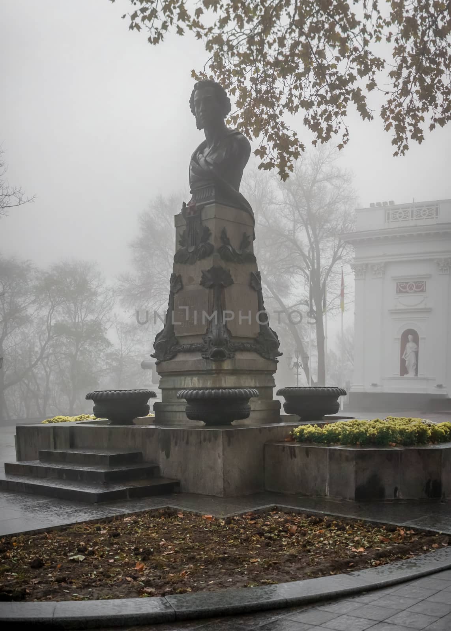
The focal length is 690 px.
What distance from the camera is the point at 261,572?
520cm

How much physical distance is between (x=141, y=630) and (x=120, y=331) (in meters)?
53.3

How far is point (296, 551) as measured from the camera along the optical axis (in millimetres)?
5805

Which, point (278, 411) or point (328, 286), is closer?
point (278, 411)

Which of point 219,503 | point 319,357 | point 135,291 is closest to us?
point 219,503

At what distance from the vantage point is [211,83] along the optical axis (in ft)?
38.9

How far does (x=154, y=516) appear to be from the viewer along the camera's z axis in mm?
7453

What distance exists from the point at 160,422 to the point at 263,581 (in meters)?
6.68

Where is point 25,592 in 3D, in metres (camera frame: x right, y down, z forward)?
(-1.34, 1.85, 4.61)

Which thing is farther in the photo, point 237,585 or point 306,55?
point 306,55

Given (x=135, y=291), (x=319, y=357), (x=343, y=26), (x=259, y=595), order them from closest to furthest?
(x=259, y=595) < (x=343, y=26) < (x=319, y=357) < (x=135, y=291)

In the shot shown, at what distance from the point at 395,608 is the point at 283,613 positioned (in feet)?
2.31

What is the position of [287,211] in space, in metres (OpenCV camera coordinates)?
(4.06, -6.84, 45.25)

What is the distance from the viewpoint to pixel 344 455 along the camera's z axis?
8234 mm

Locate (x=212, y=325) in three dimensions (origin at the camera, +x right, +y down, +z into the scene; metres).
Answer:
(-0.21, 0.16, 10.74)

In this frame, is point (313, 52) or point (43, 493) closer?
point (43, 493)

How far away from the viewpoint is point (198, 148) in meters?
12.0

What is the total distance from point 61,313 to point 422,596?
51899 mm

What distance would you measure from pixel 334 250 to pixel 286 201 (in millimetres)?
4533

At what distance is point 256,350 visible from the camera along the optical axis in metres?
11.3

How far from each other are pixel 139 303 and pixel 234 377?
126ft

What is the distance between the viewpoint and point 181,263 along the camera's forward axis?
11398 mm

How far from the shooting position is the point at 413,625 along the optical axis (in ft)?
13.2
